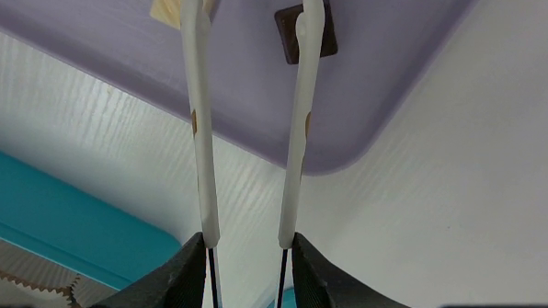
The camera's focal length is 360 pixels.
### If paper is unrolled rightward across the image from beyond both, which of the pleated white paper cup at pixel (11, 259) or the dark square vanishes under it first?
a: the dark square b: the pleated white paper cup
b: the pleated white paper cup

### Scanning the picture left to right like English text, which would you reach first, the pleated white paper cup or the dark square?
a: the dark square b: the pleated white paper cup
b: the pleated white paper cup

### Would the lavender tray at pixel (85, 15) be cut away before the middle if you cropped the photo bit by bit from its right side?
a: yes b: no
b: no

